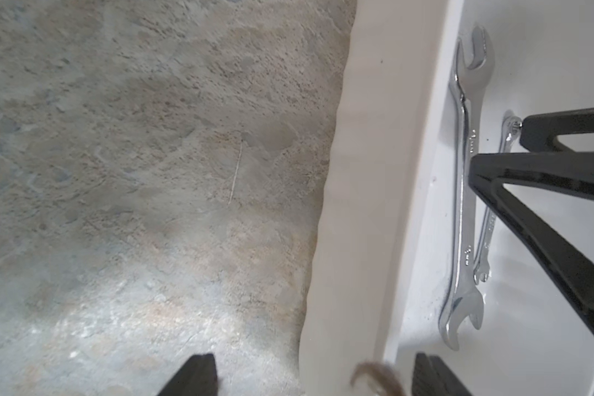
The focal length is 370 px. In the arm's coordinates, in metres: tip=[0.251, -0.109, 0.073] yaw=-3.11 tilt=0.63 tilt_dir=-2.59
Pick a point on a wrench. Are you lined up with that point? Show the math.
Wrench: at (473, 74)
Spot straight below the gripper: (234, 266)
Offset right in the image: about 0.122 m
Offset up in the image: about 0.072 m
Image right, in the arm's axes = (cos(yaw), sin(yaw)) = (cos(-3.11), sin(-3.11)) = (-1.000, -0.032)
Image up, in the arm's axes = (-sin(yaw), cos(yaw)) = (0.032, -1.000)
Move = offset right * image right + offset up * image up = 0.122 * (-1.000, -0.032) + 0.072 * (0.032, -1.000) = (-0.120, -0.076) m
Target = tip + move = (0.251, -0.109) + (-0.120, -0.076) = (0.131, -0.185) m
Length of the move = sqrt((-0.120)^2 + (-0.076)^2) = 0.142 m
Lined up (within 0.02 m)? 0.142 >= 0.02, so no
